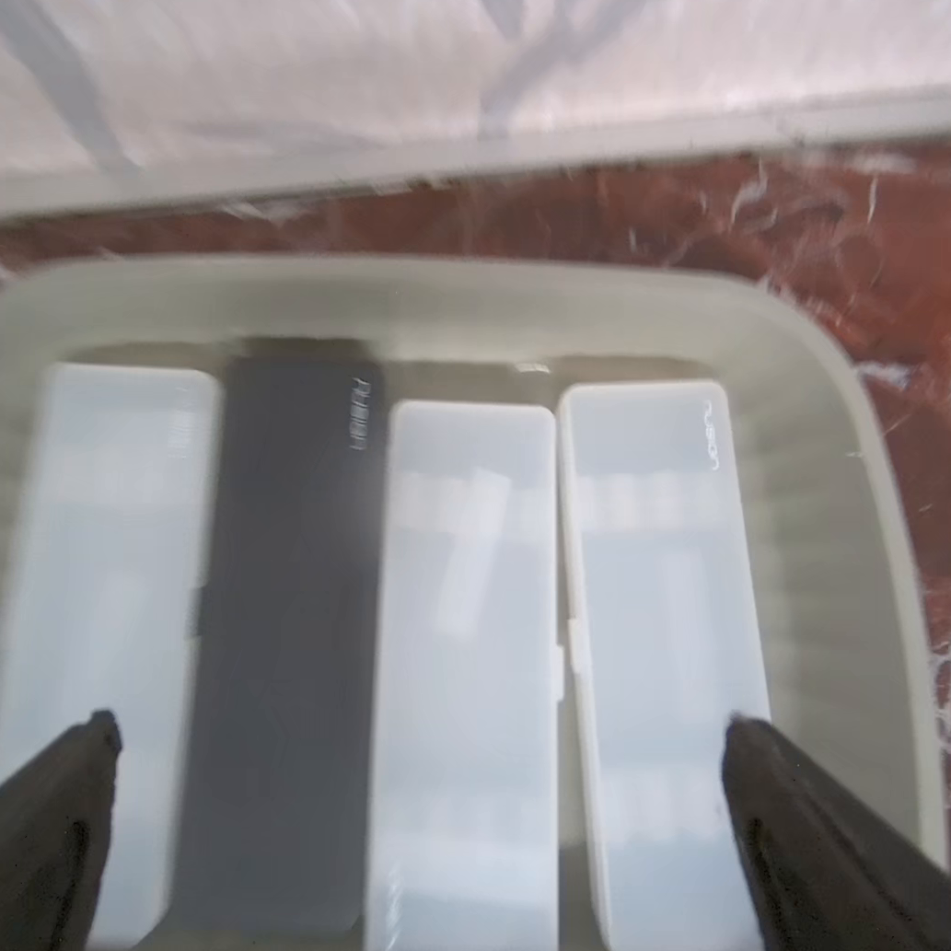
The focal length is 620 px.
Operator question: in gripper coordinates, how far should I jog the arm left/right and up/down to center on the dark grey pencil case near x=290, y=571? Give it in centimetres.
4.9 cm to the left, 7.7 cm down
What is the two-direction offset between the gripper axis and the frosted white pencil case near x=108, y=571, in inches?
4.7 in to the left, 3.0 in down
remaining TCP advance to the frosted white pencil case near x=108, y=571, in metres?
about 0.125 m
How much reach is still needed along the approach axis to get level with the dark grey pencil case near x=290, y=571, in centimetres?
about 12.7 cm
